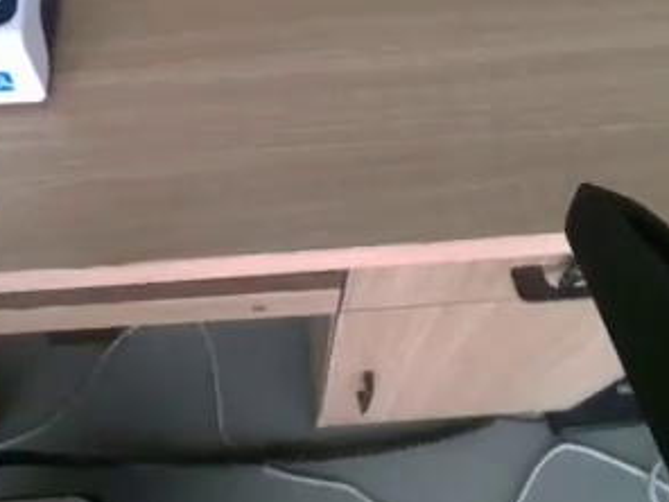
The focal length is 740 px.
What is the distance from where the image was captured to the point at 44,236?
0.395 meters

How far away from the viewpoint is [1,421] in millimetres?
1031

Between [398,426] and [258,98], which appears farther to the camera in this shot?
[398,426]

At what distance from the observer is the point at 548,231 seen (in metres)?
0.423

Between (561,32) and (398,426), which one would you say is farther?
(398,426)

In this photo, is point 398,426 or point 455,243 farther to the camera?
point 398,426

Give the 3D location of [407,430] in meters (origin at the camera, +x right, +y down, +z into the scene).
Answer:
(0.105, 0.268, 1.131)

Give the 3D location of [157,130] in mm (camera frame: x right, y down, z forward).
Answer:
(-106, -72, 428)

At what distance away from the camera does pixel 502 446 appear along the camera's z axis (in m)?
1.132

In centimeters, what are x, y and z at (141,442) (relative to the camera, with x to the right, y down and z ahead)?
(-28.0, 27.8, 104.0)

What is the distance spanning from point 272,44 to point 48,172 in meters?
0.159

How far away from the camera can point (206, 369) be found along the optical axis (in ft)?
3.580

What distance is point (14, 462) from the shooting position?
3.391 ft

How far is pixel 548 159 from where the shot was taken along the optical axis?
43.9 cm

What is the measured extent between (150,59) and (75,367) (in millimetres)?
743

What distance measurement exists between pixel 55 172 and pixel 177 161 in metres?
0.072

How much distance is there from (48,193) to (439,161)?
22.4cm

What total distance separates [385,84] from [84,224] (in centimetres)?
19.6

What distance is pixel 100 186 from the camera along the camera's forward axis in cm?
41.0

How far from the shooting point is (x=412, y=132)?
17.31 inches

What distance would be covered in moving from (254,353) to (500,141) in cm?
73.1
